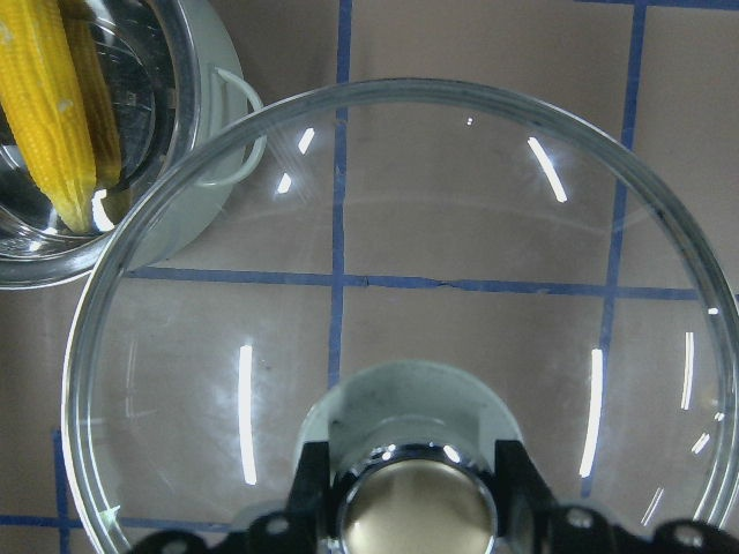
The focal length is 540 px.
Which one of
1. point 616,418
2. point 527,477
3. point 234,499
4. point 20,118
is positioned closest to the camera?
point 527,477

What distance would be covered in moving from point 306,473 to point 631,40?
1.457 feet

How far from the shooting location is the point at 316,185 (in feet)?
1.395

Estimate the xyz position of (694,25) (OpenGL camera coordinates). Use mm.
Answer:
(261, 203, -431)

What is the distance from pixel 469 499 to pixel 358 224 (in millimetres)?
340

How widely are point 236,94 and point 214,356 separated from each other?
19.7 centimetres

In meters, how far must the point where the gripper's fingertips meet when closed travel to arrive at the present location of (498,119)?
0.119

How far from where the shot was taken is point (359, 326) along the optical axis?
46.9cm

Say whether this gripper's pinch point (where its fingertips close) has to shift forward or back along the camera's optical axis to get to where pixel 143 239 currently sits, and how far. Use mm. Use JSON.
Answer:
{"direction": "forward", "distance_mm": 32}

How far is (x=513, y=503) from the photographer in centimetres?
13.3

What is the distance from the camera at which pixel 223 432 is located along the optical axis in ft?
1.407

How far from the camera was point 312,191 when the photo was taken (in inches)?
16.92

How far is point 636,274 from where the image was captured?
46.4 centimetres

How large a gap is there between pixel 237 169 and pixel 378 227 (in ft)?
0.526

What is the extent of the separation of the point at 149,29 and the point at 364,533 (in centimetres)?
38.6

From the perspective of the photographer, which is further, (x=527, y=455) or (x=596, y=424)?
(x=596, y=424)

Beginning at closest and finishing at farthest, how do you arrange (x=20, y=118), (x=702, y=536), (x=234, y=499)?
(x=702, y=536) < (x=20, y=118) < (x=234, y=499)

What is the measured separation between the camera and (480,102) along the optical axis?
181 mm

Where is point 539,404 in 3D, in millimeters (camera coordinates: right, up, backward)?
(150, -114, -481)

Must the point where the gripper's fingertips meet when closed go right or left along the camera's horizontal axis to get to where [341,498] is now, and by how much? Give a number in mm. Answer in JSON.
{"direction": "left", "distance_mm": 19}

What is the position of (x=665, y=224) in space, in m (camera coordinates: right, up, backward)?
(0.103, 0.019, -0.189)

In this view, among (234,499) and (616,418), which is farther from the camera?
(616,418)

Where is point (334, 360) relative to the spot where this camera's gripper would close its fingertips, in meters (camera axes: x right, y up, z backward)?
(-0.045, -0.016, -0.313)

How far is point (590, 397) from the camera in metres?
0.479

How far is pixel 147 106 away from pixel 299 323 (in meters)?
0.209

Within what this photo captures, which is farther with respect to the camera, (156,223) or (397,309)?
(397,309)

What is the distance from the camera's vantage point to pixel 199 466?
1.442ft
